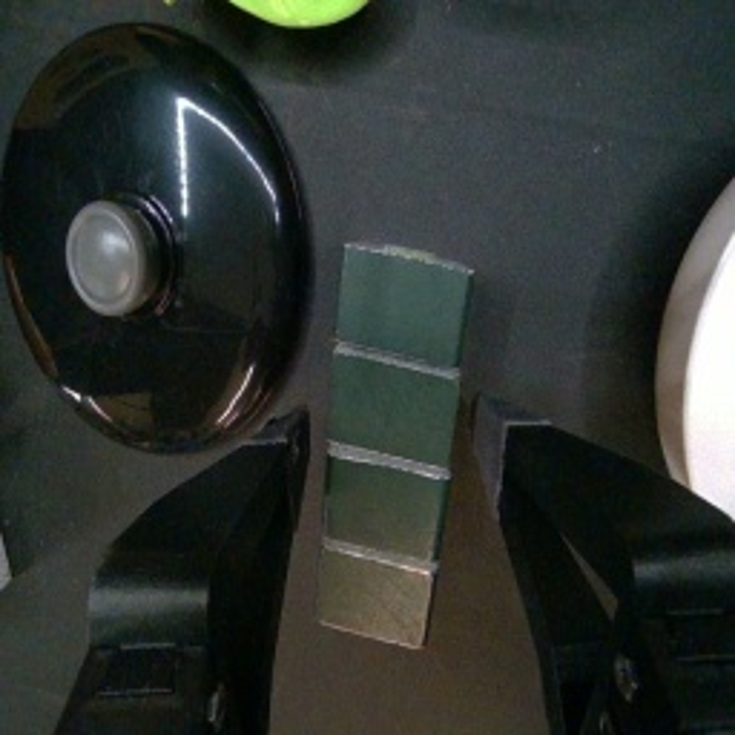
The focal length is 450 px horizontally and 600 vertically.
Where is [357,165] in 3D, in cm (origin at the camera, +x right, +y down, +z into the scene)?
(-0.4, -5.8, 17.0)

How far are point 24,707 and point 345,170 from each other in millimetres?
266

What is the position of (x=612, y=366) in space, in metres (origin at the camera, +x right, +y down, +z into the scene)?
(0.093, -0.001, 0.170)

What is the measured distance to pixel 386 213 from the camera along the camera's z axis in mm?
171

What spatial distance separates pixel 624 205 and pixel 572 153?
0.023 m

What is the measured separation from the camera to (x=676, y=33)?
0.489 feet

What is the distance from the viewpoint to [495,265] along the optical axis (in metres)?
0.170

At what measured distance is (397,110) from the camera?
6.50 inches

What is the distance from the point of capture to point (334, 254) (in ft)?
0.576

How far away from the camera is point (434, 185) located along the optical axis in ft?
0.550

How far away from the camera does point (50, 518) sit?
0.213 metres

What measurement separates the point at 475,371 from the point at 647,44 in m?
0.102

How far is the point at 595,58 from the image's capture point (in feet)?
0.504

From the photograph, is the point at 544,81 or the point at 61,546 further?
the point at 61,546

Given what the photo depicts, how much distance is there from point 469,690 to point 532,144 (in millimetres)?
173

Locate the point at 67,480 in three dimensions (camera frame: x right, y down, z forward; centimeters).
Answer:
(-14.0, 3.9, 20.8)

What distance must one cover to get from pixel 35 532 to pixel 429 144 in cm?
22.6

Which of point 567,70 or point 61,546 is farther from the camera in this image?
point 61,546

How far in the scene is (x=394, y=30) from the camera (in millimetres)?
161

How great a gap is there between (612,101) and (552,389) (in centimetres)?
7.9
